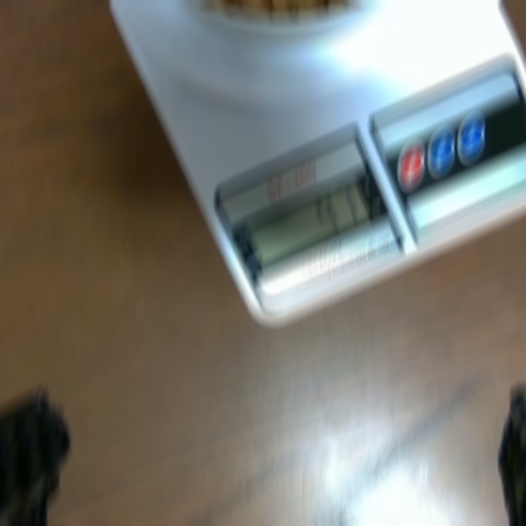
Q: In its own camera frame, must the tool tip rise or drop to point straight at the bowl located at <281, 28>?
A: Up, as the camera sees it.
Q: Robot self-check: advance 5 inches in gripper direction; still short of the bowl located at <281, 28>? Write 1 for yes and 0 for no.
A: 0
